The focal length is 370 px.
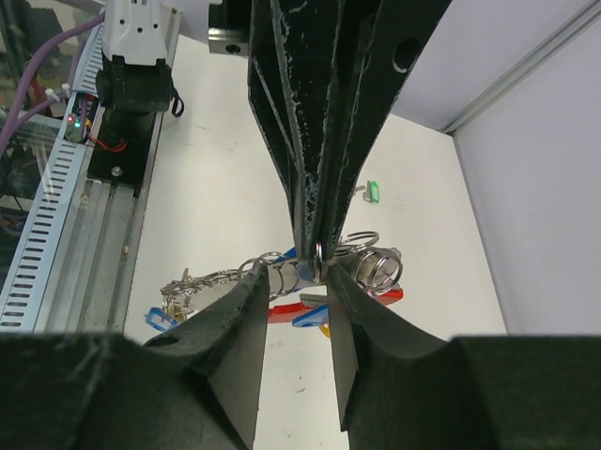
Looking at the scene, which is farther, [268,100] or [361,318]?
[268,100]

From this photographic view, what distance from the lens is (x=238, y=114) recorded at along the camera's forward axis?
0.657m

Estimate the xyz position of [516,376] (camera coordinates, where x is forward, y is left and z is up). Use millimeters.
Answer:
(32, -19, -13)

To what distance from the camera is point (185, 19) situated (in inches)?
27.98

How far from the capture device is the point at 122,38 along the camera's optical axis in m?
0.398

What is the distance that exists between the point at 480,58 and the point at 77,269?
883 millimetres

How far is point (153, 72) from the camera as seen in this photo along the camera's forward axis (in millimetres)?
435

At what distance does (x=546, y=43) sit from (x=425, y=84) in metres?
0.252

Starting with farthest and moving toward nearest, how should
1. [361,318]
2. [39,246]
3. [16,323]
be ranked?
[39,246], [16,323], [361,318]

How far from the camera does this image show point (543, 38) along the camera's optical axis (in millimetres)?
775

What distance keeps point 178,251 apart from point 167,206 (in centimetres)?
7.1

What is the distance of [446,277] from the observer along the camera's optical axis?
0.721 m

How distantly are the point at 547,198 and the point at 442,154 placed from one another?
257 millimetres

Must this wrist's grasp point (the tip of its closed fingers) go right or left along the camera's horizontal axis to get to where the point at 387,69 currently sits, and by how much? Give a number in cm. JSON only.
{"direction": "right", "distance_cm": 2.6}

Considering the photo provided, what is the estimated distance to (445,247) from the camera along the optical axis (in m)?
0.758

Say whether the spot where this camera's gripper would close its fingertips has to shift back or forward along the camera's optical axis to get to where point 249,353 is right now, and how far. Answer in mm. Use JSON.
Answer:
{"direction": "back", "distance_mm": 58}

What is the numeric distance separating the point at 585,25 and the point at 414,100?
1.156 ft

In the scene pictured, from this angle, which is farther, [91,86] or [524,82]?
[524,82]

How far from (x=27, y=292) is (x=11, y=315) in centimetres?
2.7

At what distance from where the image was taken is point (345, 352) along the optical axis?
0.305 feet

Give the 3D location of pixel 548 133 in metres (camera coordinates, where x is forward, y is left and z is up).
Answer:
(0.758, -0.518, 0.197)

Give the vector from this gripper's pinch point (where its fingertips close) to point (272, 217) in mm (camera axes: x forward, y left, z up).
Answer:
(445, 46, 33)

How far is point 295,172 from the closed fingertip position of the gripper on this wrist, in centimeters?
4.0

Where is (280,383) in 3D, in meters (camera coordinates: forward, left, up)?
(0.488, 0.029, -0.210)

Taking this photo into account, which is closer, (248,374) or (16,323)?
(248,374)

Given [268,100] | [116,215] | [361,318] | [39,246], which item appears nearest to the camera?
[361,318]

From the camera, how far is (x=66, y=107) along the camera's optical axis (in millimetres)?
538
